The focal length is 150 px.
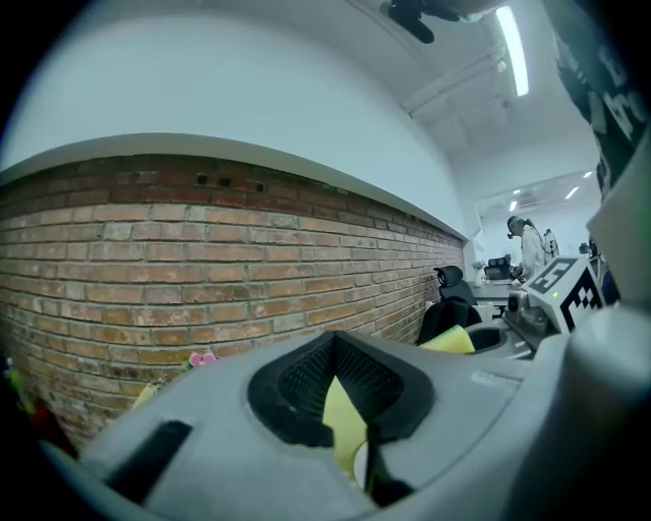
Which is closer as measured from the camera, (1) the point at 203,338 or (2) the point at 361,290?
(1) the point at 203,338

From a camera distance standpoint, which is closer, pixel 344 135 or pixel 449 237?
pixel 344 135

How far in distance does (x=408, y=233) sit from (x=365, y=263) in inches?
19.96

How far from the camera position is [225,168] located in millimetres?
413

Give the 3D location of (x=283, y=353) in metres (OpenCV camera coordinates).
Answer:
(-0.025, 0.052, 0.074)

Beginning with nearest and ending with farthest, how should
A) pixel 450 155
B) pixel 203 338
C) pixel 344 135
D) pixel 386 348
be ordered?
pixel 386 348, pixel 203 338, pixel 344 135, pixel 450 155

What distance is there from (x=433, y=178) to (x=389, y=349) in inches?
65.84

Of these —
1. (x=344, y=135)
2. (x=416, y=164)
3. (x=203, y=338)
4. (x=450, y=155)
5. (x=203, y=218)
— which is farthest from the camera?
(x=450, y=155)

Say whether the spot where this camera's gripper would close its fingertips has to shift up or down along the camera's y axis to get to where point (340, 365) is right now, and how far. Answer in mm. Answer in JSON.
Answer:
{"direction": "down", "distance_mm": 22}

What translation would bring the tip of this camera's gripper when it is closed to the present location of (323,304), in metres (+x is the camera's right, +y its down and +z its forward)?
(-0.028, 0.122, 0.454)

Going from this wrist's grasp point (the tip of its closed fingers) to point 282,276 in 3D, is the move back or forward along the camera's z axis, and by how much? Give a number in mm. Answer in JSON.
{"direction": "forward", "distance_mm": 383}

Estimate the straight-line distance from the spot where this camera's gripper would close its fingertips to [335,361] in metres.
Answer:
0.024

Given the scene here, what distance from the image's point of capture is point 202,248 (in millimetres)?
367

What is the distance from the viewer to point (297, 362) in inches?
2.63

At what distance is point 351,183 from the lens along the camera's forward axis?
589 mm

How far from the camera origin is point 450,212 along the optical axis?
4.469ft

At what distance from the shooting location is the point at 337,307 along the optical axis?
0.596m

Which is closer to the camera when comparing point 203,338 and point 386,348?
point 386,348

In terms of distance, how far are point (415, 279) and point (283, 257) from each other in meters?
0.901

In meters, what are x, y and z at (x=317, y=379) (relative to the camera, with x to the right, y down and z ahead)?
(-0.007, 0.073, 0.079)

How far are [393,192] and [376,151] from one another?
0.237 m

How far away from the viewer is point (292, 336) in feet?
1.579

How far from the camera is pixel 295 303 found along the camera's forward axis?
50.5cm

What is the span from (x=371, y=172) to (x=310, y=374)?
0.723 meters

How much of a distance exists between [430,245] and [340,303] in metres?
1.084

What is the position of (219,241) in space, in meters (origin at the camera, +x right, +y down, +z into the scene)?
(-0.325, -0.049, 0.396)

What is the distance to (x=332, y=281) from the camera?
1.962ft
